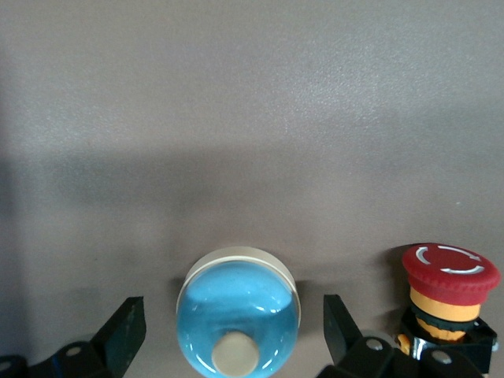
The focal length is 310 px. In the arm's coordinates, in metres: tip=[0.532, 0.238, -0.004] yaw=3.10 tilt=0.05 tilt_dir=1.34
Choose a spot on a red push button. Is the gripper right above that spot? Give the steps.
Red push button: at (449, 287)
Going straight down, the gripper lands at: (233, 301)
Gap right in the image: about 0.095 m
Gap up in the image: about 0.023 m
Image right, in the arm's axes = (cos(yaw), sin(yaw)) = (cos(3.10), sin(3.10)) = (-0.999, 0.042)
Image up, in the arm's axes = (-sin(yaw), cos(yaw)) = (-0.042, -0.999)
Move = gap right * image right + gap up * image up = 0.095 * (-0.999, 0.042) + 0.023 * (-0.042, -0.999) = (-0.096, -0.019) m
Target = tip + move = (0.532, 0.238) + (-0.096, -0.019) = (0.436, 0.219) m
Distance to move = sqrt((-0.096)^2 + (-0.019)^2) = 0.098 m
Lined up (within 0.02 m)? 0.098 >= 0.02, so no
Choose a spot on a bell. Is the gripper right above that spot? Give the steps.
Bell: at (238, 319)
Going straight down, the gripper lands at: (233, 301)
Gap right in the image: about 0.005 m
Gap up in the image: about 0.009 m (as if seen from straight overhead; perspective puts the point's pixel below the landing spot)
Image right, in the arm's axes = (cos(yaw), sin(yaw)) = (cos(3.10), sin(3.10)) = (-0.999, 0.042)
Image up, in the arm's axes = (-sin(yaw), cos(yaw)) = (-0.042, -0.999)
Move = gap right * image right + gap up * image up = 0.005 * (-0.999, 0.042) + 0.009 * (-0.042, -0.999) = (-0.005, -0.009) m
Target = tip + move = (0.532, 0.238) + (-0.005, -0.009) = (0.527, 0.229) m
Distance to move = sqrt((-0.005)^2 + (-0.009)^2) = 0.010 m
Lined up (within 0.02 m)? 0.010 < 0.02, so yes
